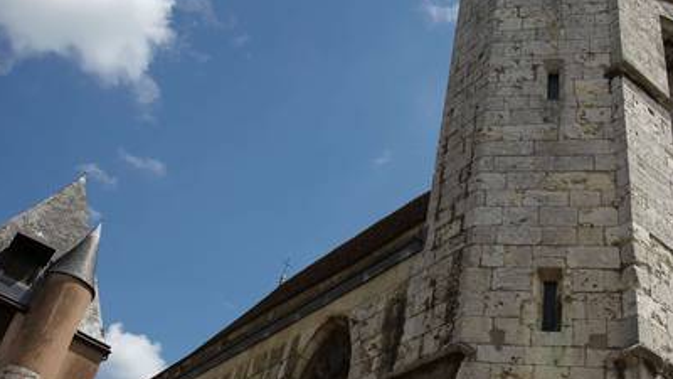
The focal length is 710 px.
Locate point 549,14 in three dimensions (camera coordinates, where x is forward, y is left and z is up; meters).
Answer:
(7.72, -2.38, 1.96)

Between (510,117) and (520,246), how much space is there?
5.23 feet

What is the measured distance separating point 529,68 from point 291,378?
4.72 meters

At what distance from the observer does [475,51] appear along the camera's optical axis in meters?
7.90

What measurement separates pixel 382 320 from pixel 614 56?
365cm

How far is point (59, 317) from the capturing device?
16.3 metres

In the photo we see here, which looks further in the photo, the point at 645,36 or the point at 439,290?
the point at 645,36

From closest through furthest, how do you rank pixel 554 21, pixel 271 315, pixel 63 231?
1. pixel 554 21
2. pixel 271 315
3. pixel 63 231

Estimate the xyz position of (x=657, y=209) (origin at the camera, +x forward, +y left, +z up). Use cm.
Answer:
(607, -286, -18)

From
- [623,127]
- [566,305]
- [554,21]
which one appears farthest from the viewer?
[554,21]

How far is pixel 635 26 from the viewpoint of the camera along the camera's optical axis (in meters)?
7.62

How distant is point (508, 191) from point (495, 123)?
2.96 ft

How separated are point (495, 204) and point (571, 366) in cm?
168

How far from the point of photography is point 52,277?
54.7ft

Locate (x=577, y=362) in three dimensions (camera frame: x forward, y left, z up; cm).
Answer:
(505, -178, -128)

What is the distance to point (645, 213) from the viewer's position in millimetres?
5878

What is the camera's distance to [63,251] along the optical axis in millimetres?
18552

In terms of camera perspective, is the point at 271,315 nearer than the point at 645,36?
No

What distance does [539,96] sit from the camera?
696 cm

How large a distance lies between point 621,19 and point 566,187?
2468 millimetres

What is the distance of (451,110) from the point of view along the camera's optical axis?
7.69 meters

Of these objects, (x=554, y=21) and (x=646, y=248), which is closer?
(x=646, y=248)

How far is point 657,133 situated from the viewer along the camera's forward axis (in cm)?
678
